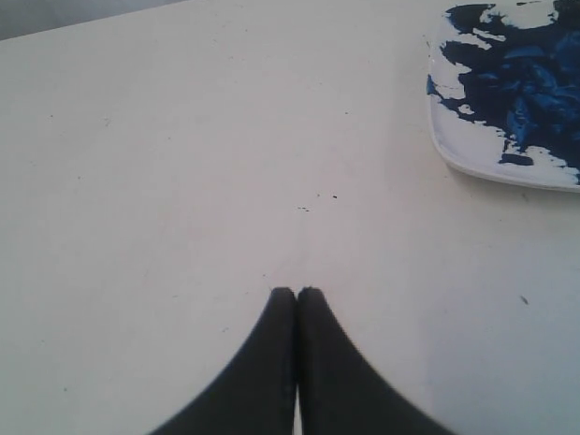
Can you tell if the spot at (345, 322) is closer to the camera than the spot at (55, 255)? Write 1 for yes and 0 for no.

1

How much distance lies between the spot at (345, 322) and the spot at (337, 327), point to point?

approx. 16cm

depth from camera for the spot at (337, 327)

approx. 9cm

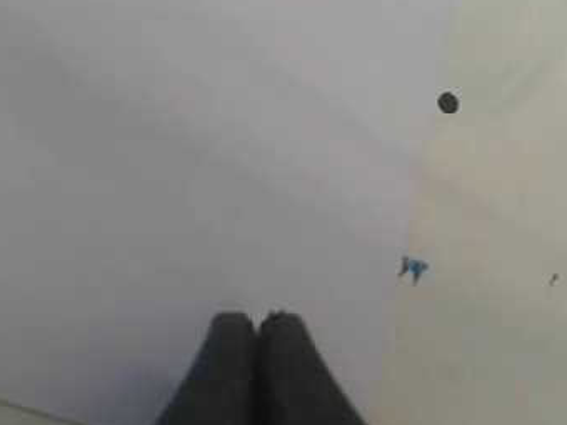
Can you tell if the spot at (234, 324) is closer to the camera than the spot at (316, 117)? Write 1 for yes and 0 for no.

1

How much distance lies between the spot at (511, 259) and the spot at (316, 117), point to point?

approx. 4cm

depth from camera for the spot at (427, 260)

approx. 14cm

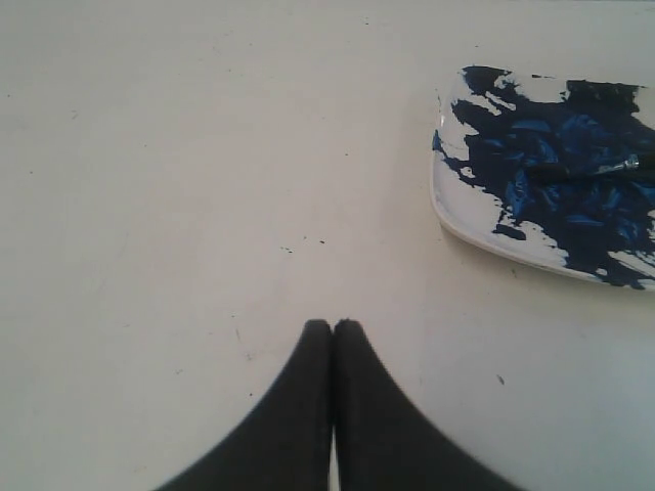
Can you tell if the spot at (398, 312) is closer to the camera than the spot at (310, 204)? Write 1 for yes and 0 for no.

1

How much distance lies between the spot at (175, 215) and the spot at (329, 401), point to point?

approx. 27cm

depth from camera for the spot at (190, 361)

approx. 26cm

